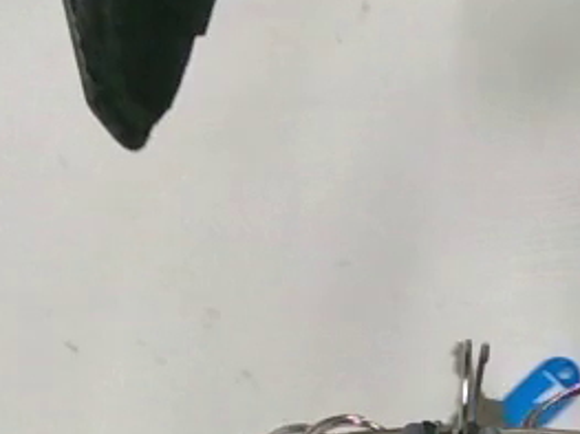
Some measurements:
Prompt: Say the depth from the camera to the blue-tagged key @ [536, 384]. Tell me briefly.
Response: Roughly 0.396 metres from the viewpoint.

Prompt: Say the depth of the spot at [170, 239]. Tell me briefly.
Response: Roughly 0.503 metres from the viewpoint.

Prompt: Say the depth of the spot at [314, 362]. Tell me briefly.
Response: Roughly 0.438 metres from the viewpoint.

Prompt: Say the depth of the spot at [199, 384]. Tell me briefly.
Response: Roughly 0.451 metres from the viewpoint.

